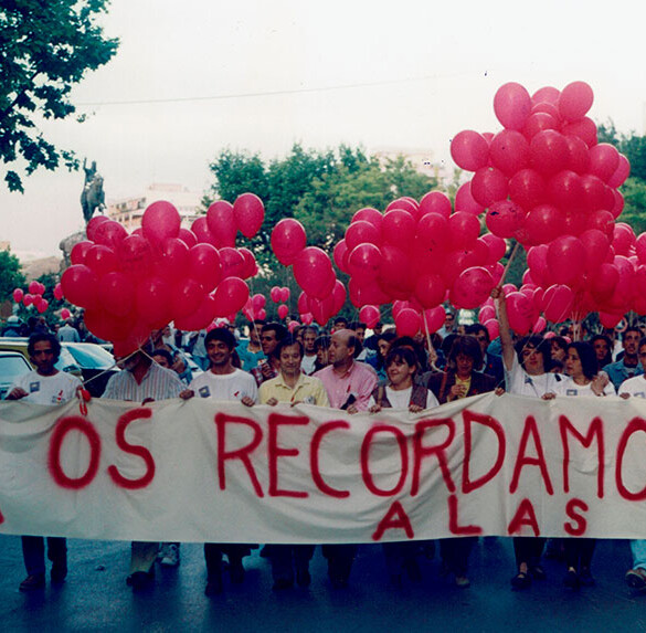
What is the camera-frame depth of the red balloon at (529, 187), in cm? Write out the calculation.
Edge pixels: (526, 169), (526, 211)
Physical size parallel to the image plane ≈ 33.0 cm
Size in pixels = 211 - 169 = 42 px
Focal length ≈ 970 px
Distance from the camera = focal length × physical size / size in pixels = 970 × 33.0 / 42 = 762.1 cm
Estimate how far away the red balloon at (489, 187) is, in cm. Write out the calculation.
Edge pixels: (487, 167), (487, 208)
Physical size parallel to the image plane ≈ 31.9 cm
Size in pixels = 208 - 167 = 41 px
Distance from the camera = focal length × physical size / size in pixels = 970 × 31.9 / 41 = 754.7 cm
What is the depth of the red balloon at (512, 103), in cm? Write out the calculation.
Edge pixels: (512, 82), (512, 130)
Physical size parallel to the image plane ≈ 37.5 cm
Size in pixels = 130 - 82 = 48 px
Distance from the camera = focal length × physical size / size in pixels = 970 × 37.5 / 48 = 757.8 cm
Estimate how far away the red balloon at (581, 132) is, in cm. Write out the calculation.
Edge pixels: (563, 132), (597, 132)
Physical size parallel to the image plane ≈ 26.7 cm
Size in pixels = 597 - 563 = 34 px
Distance from the camera = focal length × physical size / size in pixels = 970 × 26.7 / 34 = 761.7 cm
